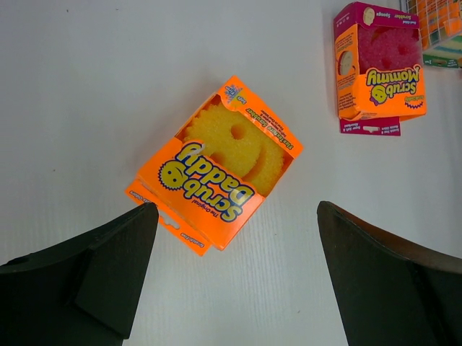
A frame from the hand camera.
Which side of the gripper jaws is the smiley-faced orange pack at column 214, row 173 on in the image, right or left?
left
Would the yellow sponge at column 234, row 142 be too far for the gripper if its fingertips can move just 12 inches?
no
